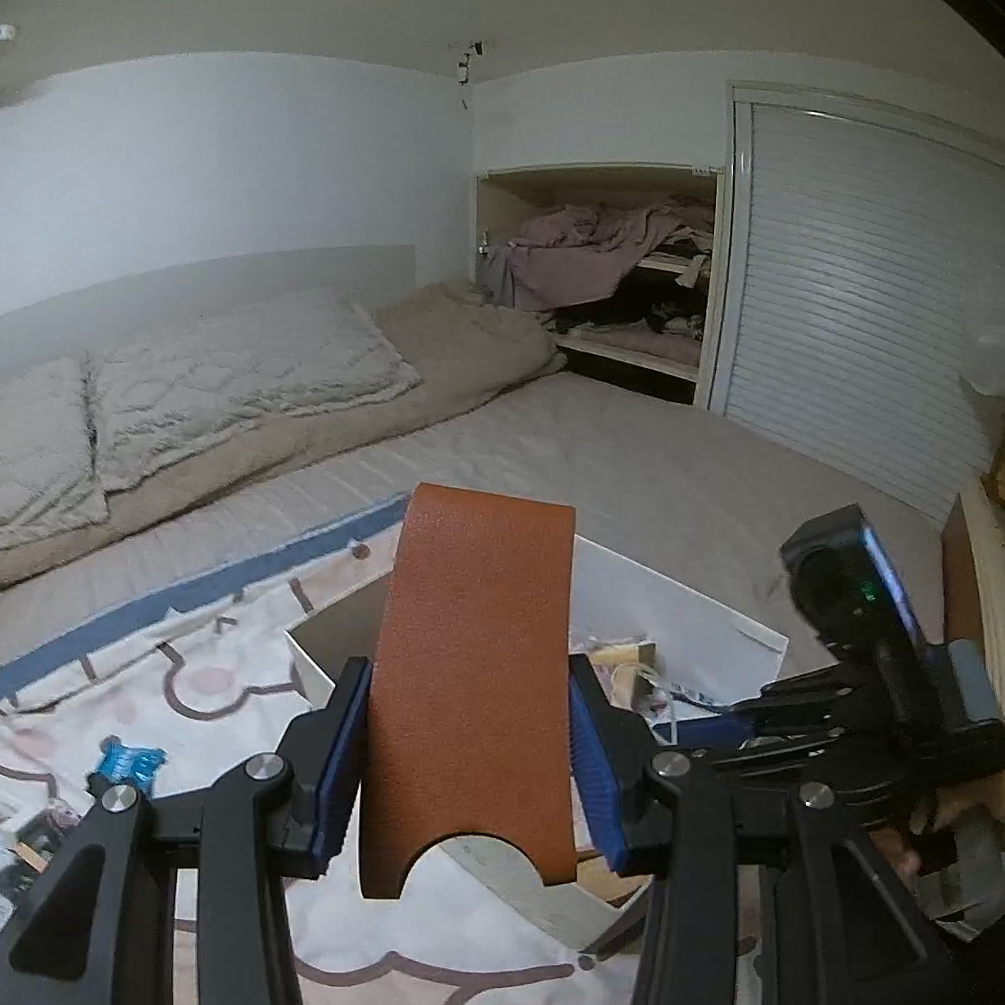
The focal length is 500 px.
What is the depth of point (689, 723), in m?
0.231
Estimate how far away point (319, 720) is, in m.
0.092
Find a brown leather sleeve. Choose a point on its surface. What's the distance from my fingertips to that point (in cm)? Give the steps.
Where the fingertips would meet: pixel (461, 674), depth ≈ 13.1 cm
Brown leather sleeve: pixel (468, 685), depth ≈ 10.6 cm
Forward = object depth - fingertip depth = 10.6 - 13.1 = -2.5 cm
Right of the fingertips ≈ 0.2 cm
Down from the fingertips ≈ -0.4 cm
Distance = √(forward² + right² + down²) = √((-2.5)² + 0.2² + (-0.4)²) = 2.5 cm
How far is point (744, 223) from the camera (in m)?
0.813
